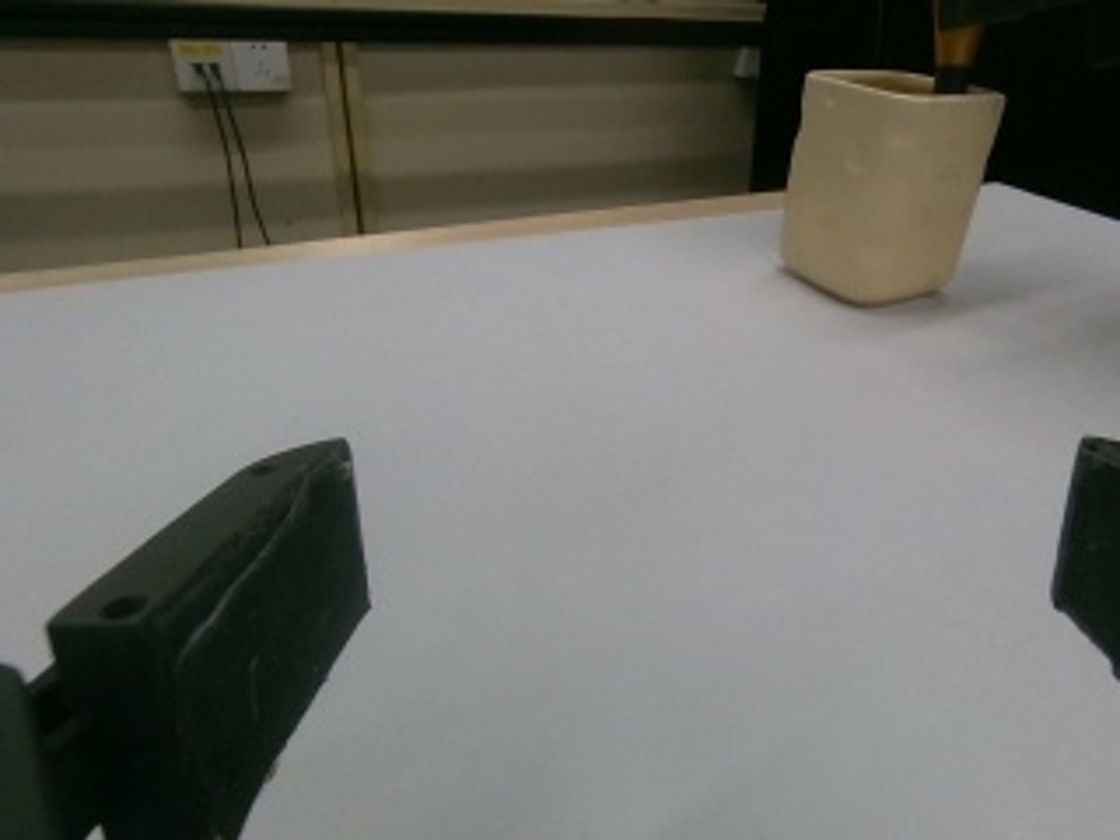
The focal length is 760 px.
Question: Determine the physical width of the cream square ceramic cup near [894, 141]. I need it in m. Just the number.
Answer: 0.095

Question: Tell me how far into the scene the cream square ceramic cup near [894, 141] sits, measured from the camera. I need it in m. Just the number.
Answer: 0.362

